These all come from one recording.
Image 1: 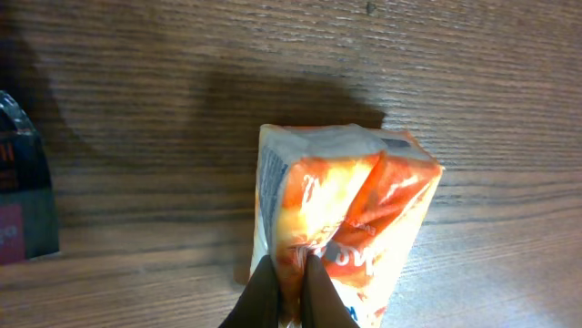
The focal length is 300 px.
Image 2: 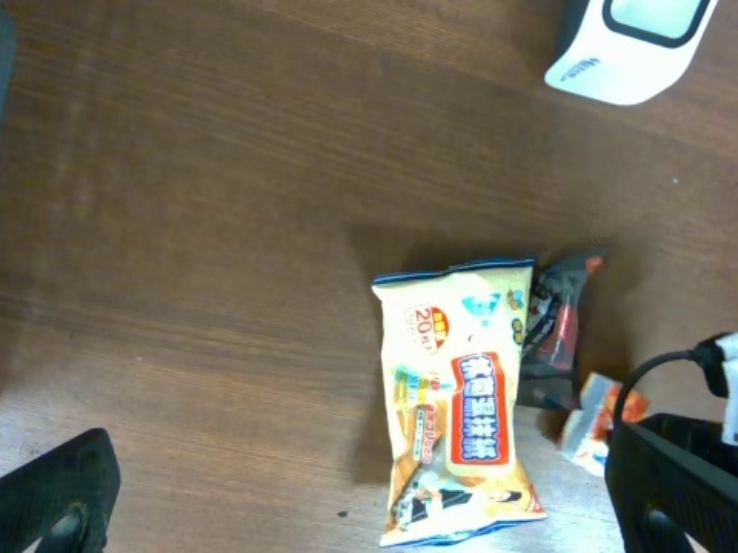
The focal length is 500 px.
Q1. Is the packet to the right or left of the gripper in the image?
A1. Right

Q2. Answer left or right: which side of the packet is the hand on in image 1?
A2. Right

